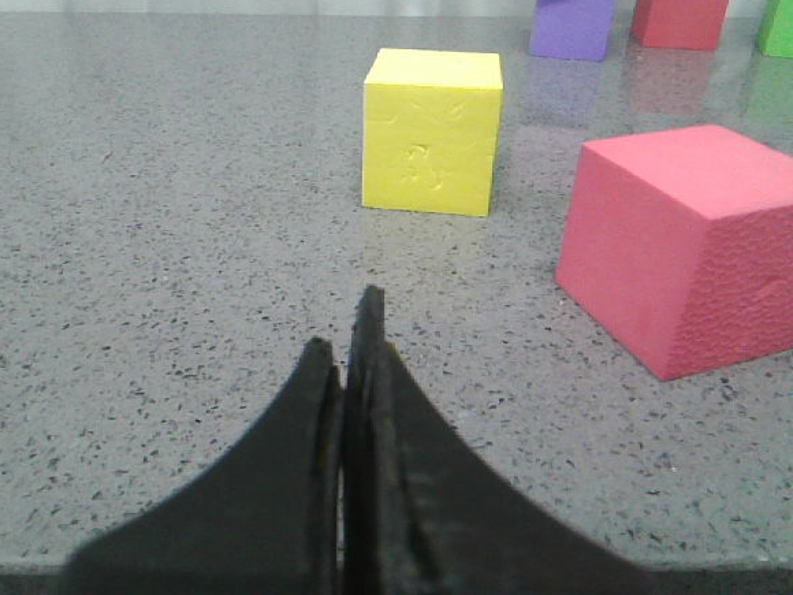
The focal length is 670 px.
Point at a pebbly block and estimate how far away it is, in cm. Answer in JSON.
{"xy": [676, 256], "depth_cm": 20.3}
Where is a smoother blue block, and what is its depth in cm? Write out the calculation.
Position in the image: (572, 12)
Endpoints: (535, 15), (610, 25)
Span in the image = sqrt((610 - 535)**2 + (25 - 15)**2) = 76 px
Real span ~ 5.9 cm
Depth = focal length * real span / span in the image = 670 * 5.9 / 76 = 52.0 cm
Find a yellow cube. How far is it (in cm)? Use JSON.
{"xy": [432, 101], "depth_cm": 29.1}
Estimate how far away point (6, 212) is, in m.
0.31
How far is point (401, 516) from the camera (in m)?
0.07
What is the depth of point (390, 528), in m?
0.07
